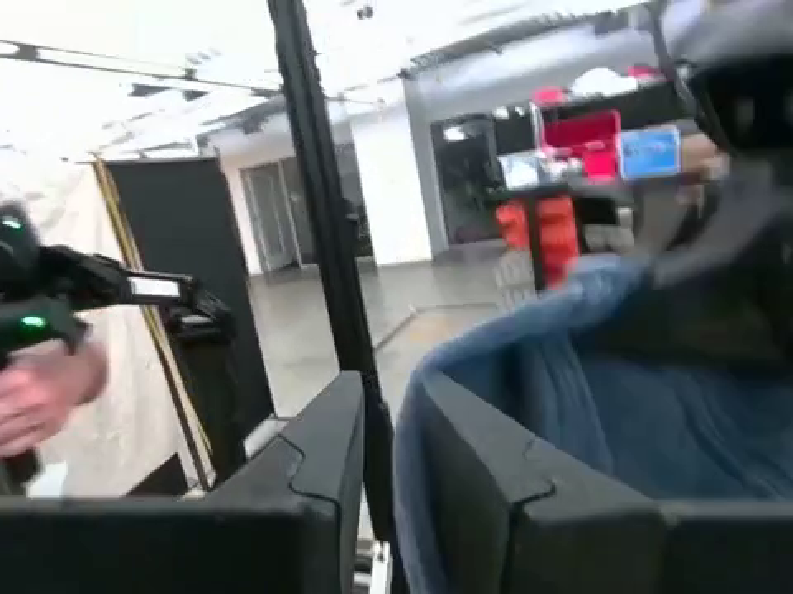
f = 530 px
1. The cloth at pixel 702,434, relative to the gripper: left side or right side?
right
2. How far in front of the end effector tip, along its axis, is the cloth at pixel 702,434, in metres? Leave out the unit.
0.055
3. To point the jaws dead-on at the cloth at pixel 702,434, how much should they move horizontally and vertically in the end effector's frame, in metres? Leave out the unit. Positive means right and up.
0.115, -0.049
